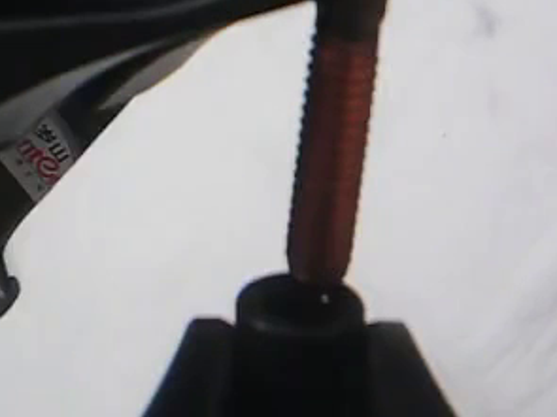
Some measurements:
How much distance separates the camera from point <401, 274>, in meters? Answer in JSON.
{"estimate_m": 0.466}
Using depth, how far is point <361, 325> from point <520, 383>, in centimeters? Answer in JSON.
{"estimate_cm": 30.3}
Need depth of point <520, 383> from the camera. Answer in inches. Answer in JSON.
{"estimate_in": 15.7}
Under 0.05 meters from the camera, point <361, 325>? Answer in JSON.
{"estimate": false}
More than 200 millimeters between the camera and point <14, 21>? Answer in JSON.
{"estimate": false}
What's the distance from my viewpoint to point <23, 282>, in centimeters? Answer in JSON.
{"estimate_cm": 63.9}
